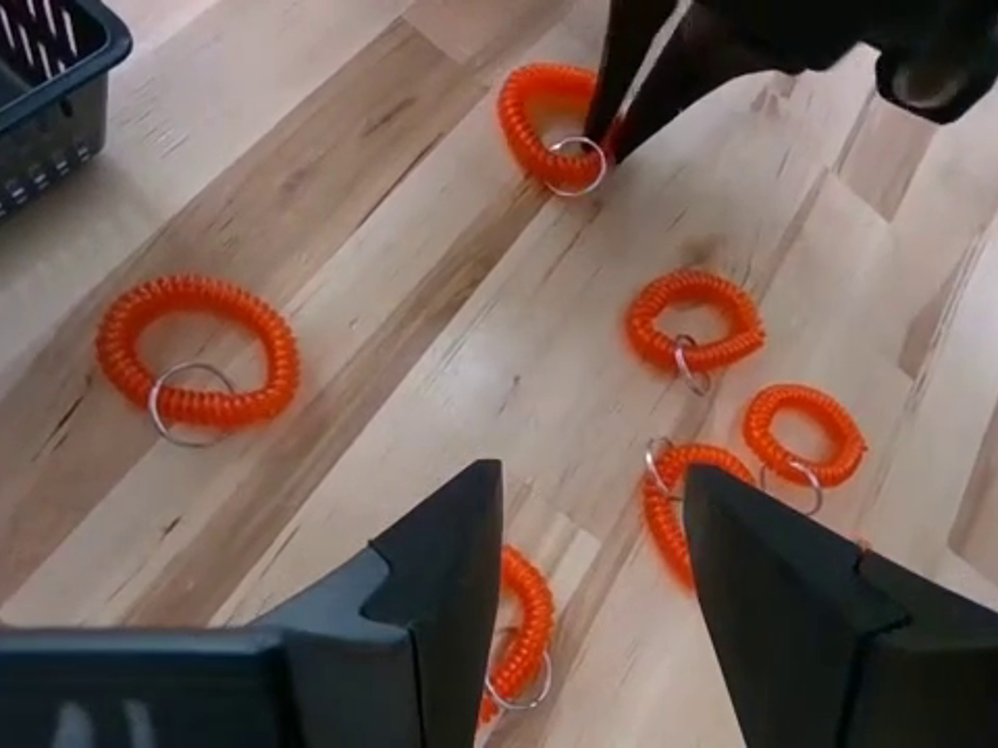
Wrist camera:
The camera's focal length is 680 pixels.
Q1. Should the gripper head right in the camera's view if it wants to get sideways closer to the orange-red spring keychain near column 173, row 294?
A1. no

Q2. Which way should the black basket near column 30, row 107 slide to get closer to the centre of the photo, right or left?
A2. right

